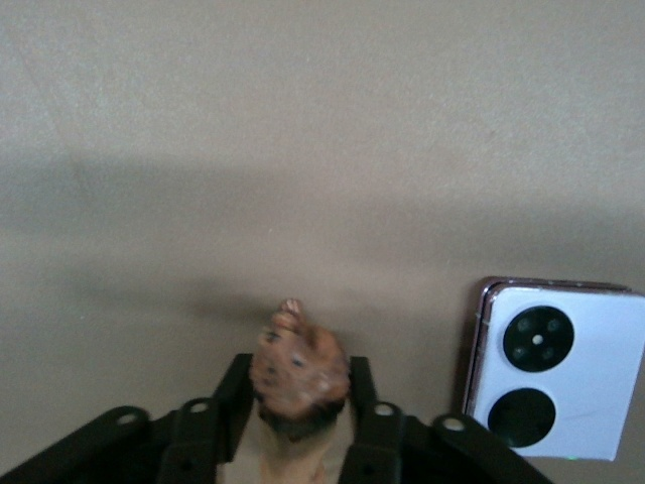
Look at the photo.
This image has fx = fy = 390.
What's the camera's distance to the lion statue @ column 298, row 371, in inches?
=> 4.7 inches
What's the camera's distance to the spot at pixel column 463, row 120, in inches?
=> 6.5 inches
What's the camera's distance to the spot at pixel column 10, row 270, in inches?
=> 6.8 inches
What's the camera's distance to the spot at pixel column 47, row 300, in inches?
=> 7.0 inches
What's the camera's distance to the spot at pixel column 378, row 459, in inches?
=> 3.5 inches
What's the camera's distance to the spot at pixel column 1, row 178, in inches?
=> 6.5 inches
